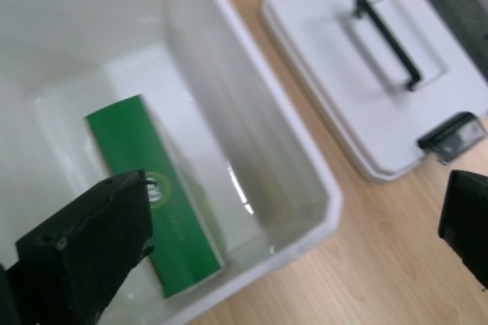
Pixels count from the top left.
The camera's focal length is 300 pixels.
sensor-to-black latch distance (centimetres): 29.0
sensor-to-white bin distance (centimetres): 16.9
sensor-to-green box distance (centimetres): 13.7
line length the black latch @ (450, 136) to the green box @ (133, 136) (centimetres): 28.7
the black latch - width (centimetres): 3.3
